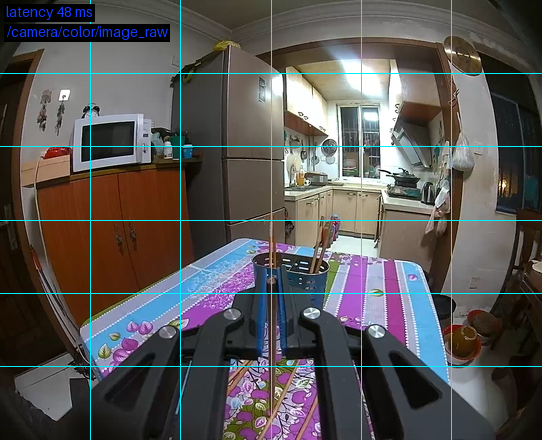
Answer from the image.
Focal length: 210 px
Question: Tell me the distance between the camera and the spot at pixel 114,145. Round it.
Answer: 67 cm

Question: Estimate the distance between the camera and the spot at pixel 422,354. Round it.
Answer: 26 cm

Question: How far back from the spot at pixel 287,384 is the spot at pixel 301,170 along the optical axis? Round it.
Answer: 303 cm

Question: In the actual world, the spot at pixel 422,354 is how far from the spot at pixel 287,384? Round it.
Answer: 27 cm

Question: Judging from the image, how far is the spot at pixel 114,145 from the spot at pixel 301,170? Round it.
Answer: 292 cm

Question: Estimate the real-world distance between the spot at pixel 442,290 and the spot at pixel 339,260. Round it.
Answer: 119 cm

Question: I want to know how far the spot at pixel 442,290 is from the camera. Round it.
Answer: 112 cm

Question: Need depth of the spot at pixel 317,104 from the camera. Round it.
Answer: 269 cm

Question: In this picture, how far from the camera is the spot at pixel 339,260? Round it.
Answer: 70 cm

